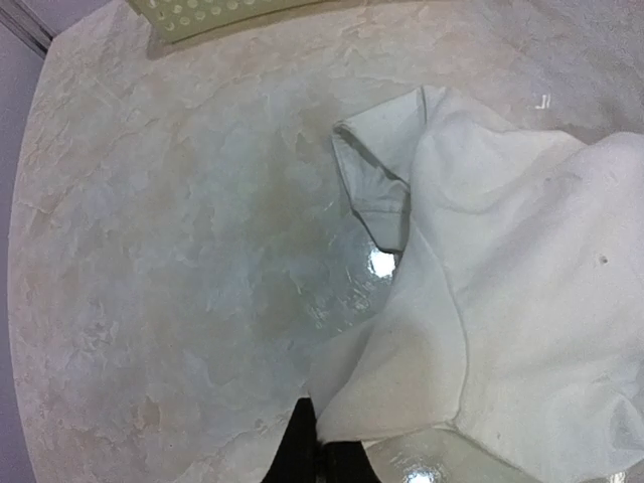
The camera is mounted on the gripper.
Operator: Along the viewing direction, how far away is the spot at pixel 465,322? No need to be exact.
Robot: Roughly 12 cm
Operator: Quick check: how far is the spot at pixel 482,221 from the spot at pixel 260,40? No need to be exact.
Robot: Roughly 22 cm
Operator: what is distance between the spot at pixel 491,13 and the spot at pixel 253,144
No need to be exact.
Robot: Roughly 23 cm
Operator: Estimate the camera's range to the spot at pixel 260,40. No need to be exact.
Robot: Roughly 25 cm
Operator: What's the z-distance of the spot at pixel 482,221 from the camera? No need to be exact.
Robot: Roughly 13 cm
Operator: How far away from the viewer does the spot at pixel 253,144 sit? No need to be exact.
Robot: Roughly 22 cm
